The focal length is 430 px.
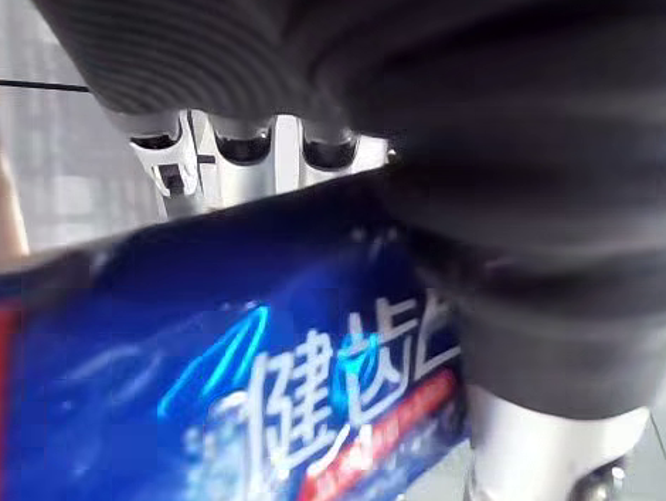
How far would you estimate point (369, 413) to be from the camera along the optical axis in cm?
6.7

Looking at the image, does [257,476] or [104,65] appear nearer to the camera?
[257,476]

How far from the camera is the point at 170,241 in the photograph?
0.061m

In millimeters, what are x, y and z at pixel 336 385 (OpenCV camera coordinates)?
(0, 20, 63)

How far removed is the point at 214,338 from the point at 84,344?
0.58 inches

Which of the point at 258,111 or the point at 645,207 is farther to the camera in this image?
the point at 258,111

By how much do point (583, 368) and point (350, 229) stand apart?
1.56 inches

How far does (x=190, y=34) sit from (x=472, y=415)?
0.275ft

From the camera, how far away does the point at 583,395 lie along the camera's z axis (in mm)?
67

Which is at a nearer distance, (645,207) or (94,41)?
(645,207)

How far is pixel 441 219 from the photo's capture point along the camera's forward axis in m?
0.063

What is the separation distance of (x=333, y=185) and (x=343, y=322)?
0.088ft

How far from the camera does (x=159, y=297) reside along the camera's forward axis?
52 mm

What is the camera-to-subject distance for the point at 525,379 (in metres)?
0.069

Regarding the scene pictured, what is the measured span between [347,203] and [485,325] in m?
0.030

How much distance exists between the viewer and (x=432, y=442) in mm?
77

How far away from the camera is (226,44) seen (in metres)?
0.073

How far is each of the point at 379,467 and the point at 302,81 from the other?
0.224 feet

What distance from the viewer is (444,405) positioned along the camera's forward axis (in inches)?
3.04

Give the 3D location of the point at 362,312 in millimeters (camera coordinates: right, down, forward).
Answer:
(4, 10, 67)

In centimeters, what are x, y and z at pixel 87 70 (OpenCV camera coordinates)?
(-5.0, -3.6, 8.6)
